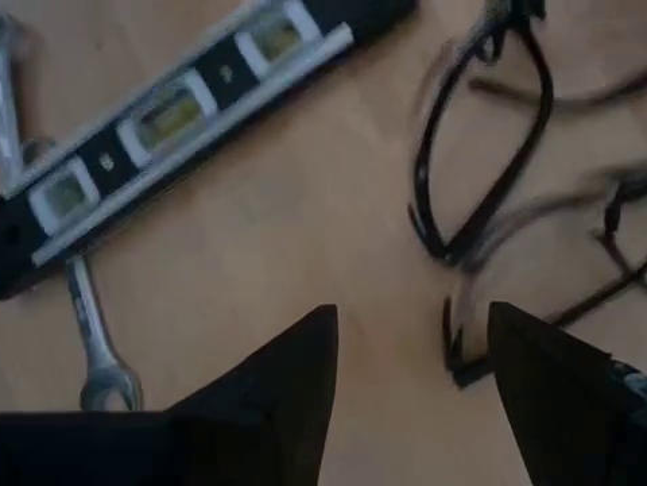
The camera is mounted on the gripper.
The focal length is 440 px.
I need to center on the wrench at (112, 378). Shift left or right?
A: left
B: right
A: left
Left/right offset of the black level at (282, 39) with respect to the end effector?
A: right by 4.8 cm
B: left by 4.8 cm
B: left by 4.8 cm
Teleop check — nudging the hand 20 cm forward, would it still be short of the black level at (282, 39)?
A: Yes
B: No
B: No
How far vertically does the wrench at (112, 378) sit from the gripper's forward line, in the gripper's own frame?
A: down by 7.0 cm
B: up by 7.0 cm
A: down by 7.0 cm
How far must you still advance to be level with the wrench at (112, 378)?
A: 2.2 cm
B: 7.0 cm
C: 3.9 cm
B: 7.0 cm
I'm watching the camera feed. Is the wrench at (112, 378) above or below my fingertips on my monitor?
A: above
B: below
B: below
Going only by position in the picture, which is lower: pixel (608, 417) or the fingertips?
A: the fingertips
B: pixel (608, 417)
B: pixel (608, 417)
